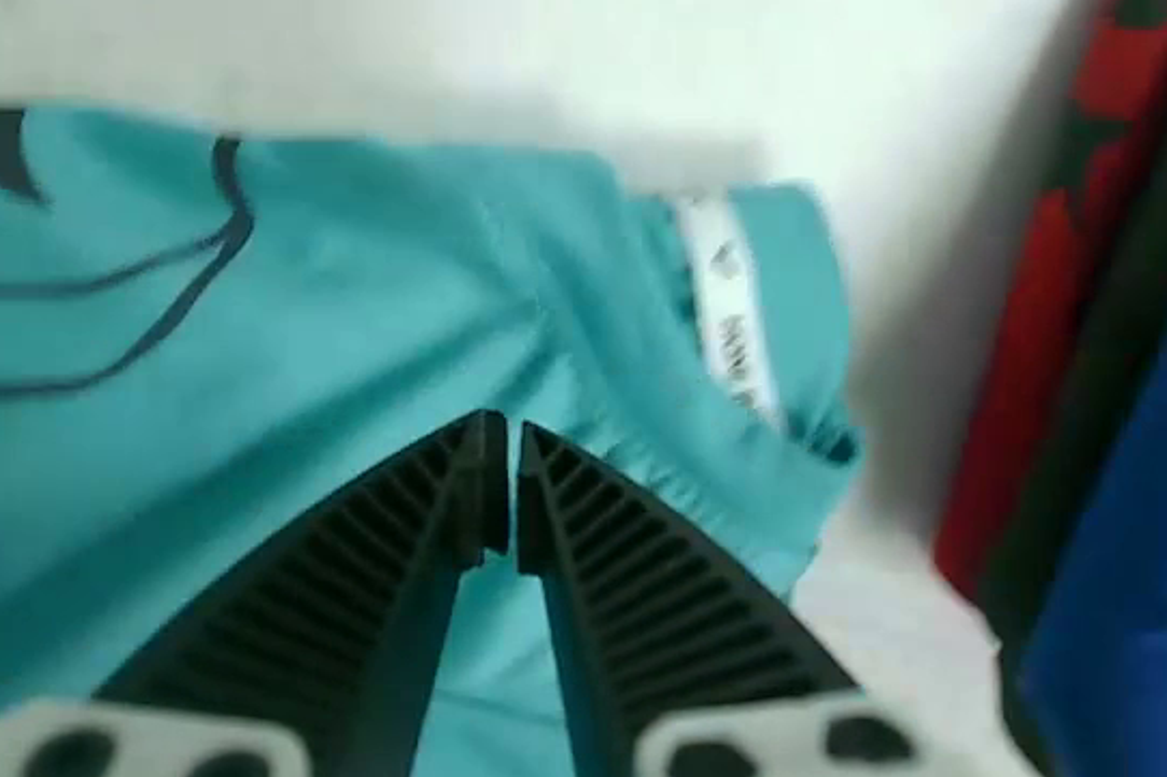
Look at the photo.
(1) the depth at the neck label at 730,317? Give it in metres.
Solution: 0.178 m.
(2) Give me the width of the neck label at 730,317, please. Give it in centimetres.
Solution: Approximately 1.2 cm.
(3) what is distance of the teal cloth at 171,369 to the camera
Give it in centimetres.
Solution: 18.2 cm, roughly.
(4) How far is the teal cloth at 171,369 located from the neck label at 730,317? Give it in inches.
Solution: Best guess: 4.1 in.
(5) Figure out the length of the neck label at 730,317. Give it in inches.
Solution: 1.6 in.
